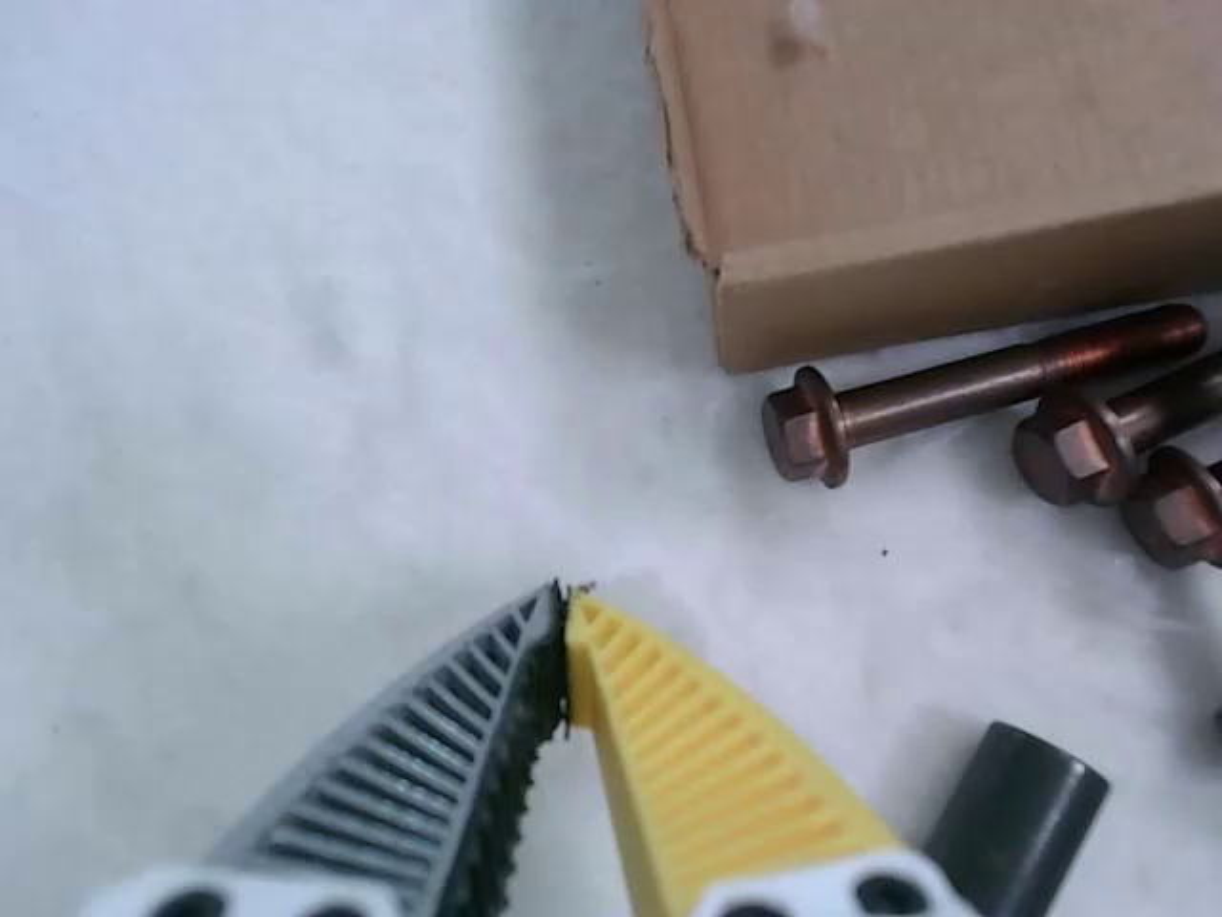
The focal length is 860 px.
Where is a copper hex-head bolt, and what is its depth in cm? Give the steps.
Pixel: (1173, 511)
Edge pixels: (1171, 447), (1171, 568)
Size in pixels = 568 − 447 = 121 px
True size ≈ 1.7 cm
Depth = focal length × true size ÷ size in pixels = 860 × 1.7 ÷ 121 = 12.1 cm
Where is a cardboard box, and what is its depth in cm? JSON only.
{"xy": [948, 167], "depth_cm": 14.8}
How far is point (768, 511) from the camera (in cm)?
14.4
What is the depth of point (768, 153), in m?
0.151
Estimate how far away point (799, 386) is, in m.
0.129
